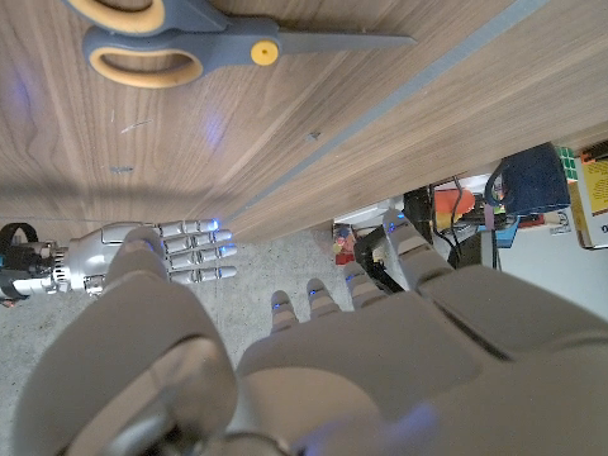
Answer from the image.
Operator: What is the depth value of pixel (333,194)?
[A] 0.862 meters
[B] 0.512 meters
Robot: B
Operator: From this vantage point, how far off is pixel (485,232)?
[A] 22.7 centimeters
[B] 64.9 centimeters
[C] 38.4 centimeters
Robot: B
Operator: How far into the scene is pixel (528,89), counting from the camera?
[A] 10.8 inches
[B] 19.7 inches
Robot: A
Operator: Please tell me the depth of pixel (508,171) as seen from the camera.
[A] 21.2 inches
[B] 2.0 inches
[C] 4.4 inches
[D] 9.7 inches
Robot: A
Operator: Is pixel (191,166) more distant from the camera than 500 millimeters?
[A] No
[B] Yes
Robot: A
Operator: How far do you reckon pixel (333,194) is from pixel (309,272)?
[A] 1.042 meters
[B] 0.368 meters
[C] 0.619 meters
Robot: C
